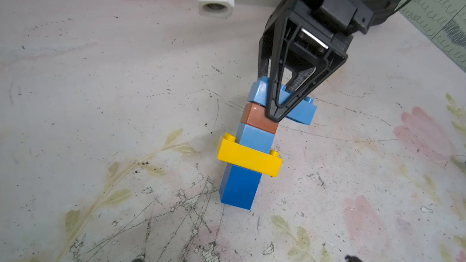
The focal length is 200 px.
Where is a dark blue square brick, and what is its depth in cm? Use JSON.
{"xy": [239, 186], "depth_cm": 20.2}
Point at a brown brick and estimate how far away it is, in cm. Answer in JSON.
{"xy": [258, 116], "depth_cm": 19.1}
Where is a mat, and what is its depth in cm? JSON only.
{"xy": [86, 104], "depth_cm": 25.2}
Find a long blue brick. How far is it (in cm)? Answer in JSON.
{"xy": [300, 110], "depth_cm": 20.0}
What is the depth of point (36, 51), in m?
0.271
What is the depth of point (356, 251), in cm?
23.7
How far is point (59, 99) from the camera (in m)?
0.249
